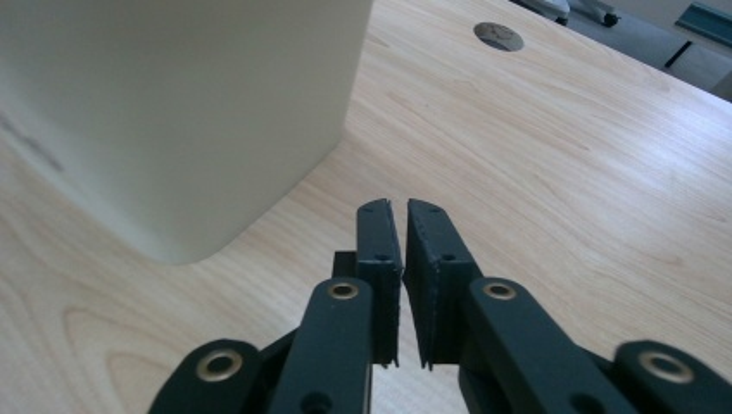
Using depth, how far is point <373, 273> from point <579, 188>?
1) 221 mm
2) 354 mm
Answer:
1)
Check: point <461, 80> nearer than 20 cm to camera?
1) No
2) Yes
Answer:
1)
